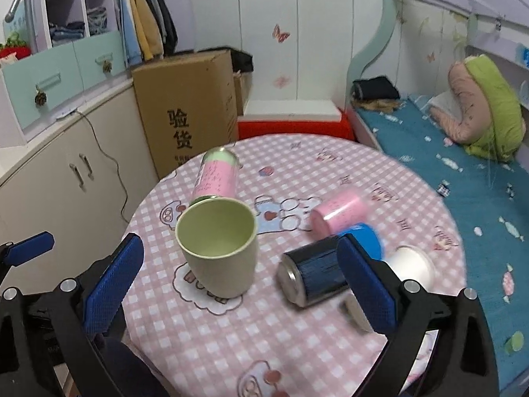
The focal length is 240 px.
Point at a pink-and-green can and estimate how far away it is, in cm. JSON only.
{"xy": [216, 177], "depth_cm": 35.4}
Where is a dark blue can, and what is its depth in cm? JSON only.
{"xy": [320, 272], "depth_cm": 21.3}
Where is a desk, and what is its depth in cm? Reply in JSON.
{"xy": [316, 363], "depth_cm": 17.8}
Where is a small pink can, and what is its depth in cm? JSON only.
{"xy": [339, 209], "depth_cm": 28.9}
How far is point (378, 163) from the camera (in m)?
0.451
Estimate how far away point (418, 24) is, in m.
1.159
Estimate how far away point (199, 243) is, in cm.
25.7
